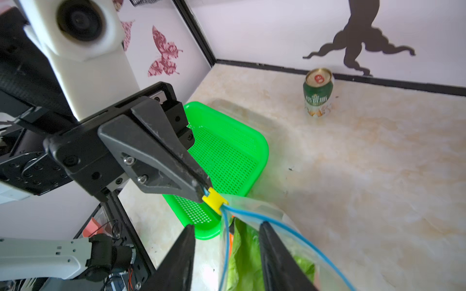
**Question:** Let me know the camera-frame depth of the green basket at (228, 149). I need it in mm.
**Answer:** 524mm.

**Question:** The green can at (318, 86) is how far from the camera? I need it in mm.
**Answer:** 363mm.

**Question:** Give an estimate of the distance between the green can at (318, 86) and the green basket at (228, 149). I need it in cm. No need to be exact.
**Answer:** 29cm.

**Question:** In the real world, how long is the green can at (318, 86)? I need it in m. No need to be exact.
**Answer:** 0.11m.

